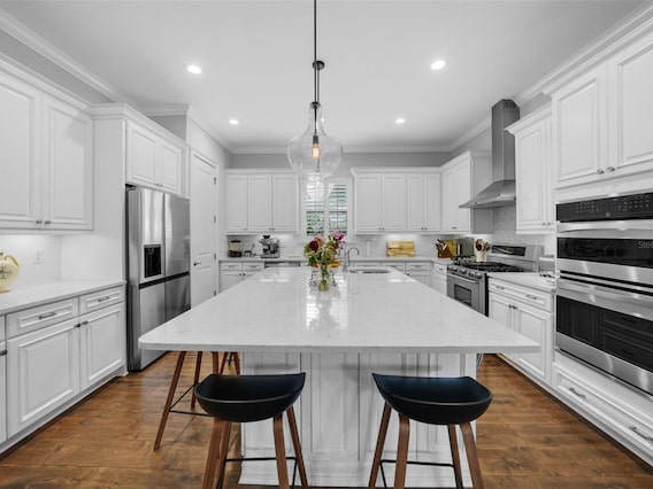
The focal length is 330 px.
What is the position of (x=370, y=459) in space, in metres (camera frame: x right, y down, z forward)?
(0.22, 1.08, 1.67)

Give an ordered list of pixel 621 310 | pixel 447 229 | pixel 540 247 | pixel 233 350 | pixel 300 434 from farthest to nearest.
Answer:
pixel 447 229 → pixel 540 247 → pixel 621 310 → pixel 300 434 → pixel 233 350

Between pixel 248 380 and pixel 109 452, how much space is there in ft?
4.10

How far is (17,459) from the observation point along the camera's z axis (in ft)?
5.98

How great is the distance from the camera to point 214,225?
199 inches

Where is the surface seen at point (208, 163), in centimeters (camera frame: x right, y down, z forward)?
(-174, -119, 476)

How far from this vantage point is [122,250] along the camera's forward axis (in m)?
2.92

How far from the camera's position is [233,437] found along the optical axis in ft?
6.89

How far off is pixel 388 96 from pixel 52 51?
3.21 metres

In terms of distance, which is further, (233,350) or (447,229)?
(447,229)

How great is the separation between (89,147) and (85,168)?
0.19 meters

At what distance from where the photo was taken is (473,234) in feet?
15.7

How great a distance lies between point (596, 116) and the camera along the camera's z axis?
86.7 inches

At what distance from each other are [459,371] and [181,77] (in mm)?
3505

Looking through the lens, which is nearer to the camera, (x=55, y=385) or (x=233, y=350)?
(x=233, y=350)

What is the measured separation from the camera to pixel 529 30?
2634 mm

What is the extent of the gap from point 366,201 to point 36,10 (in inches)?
175

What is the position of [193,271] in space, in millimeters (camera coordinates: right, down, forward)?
(-1726, 351, 4196)

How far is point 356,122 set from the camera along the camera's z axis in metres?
4.63

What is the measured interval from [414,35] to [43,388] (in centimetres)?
368

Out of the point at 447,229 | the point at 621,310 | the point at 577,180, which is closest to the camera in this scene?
the point at 621,310

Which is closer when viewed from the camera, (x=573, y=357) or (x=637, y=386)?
(x=637, y=386)

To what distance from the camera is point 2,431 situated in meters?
1.80
